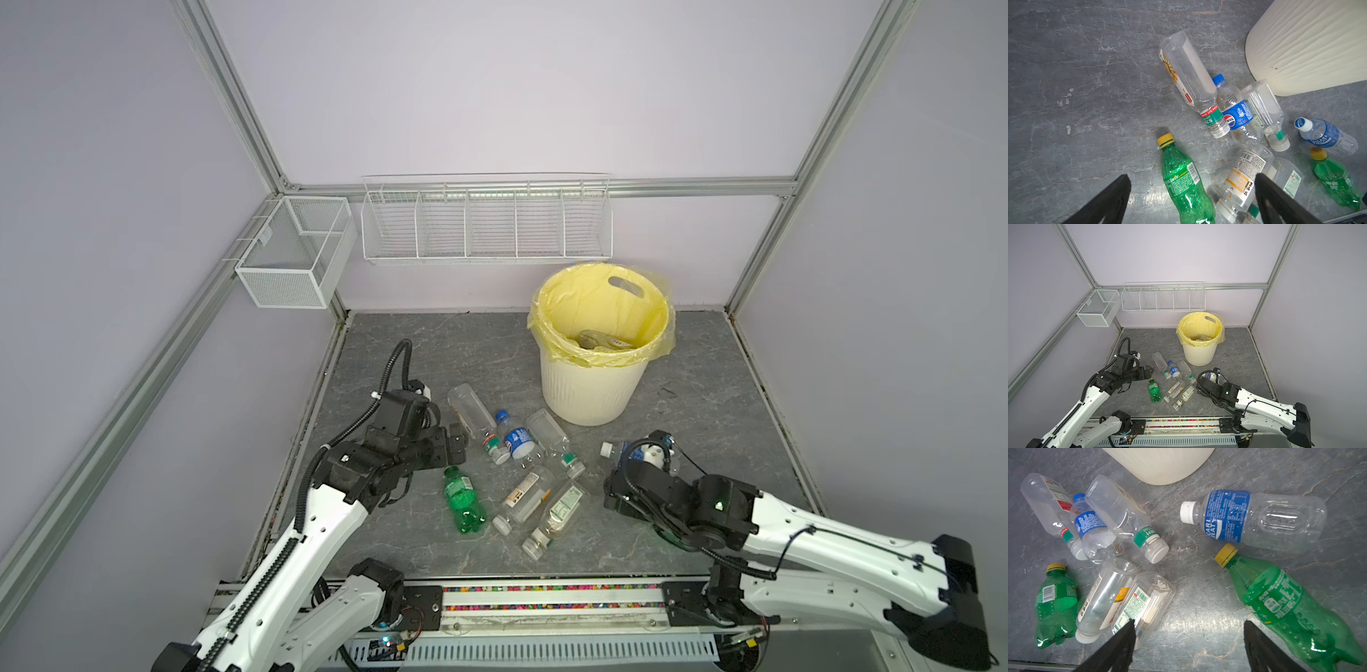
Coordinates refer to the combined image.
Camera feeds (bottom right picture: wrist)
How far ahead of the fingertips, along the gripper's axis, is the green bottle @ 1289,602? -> approx. 3.0cm
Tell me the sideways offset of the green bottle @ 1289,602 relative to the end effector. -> right by 10.2cm
